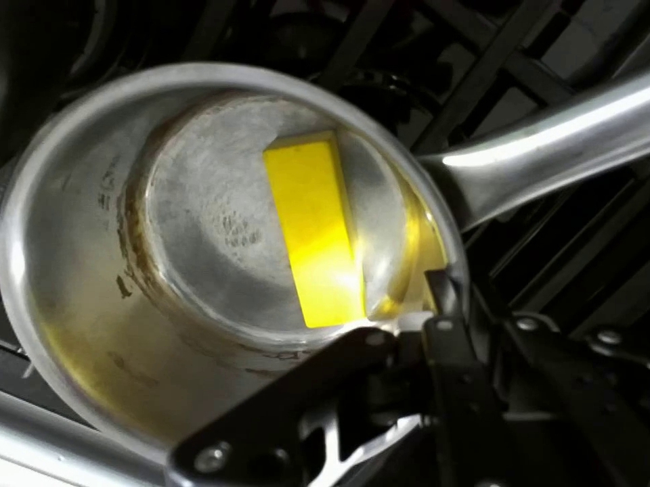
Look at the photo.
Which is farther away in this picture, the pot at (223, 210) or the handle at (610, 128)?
That would be the pot.
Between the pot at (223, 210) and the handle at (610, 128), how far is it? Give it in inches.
About 6.2 in apart.
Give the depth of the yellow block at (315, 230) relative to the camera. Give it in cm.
It's roughly 20.8 cm from the lens.
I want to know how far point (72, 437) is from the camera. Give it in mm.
The camera is 381 mm from point (72, 437).
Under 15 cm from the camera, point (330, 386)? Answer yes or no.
Yes
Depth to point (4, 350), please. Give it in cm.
The depth is 29.4 cm.
